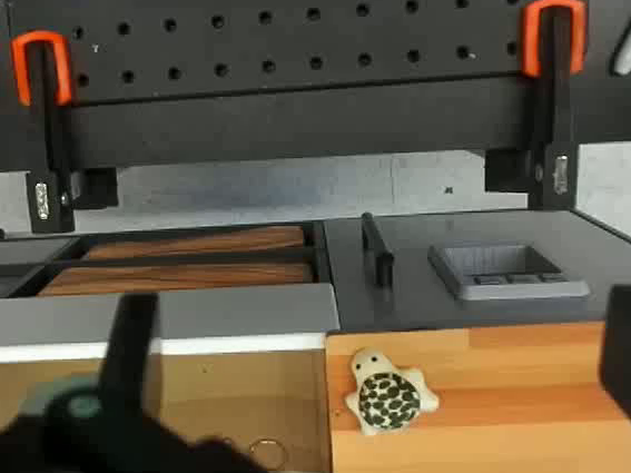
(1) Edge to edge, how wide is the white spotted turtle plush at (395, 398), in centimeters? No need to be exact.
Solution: About 6 centimeters across.
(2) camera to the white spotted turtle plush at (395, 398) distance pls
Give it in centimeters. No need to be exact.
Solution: About 61 centimeters.
